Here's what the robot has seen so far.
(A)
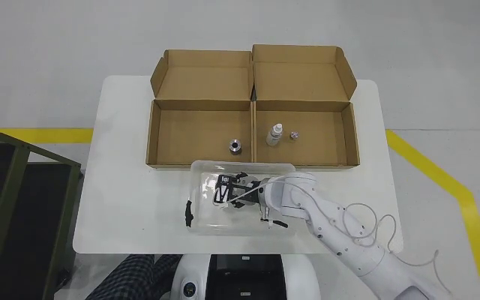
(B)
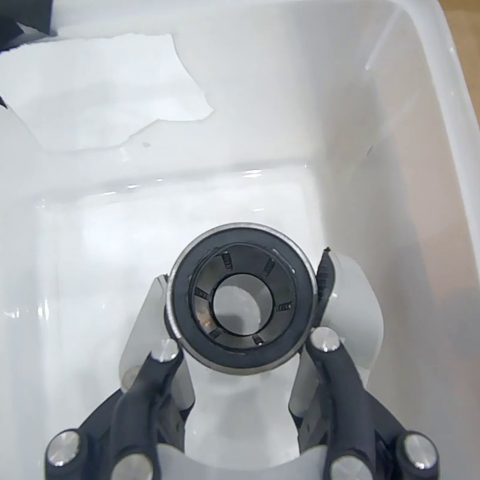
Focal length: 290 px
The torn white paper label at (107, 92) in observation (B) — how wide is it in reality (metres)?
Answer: Approximately 0.070 m
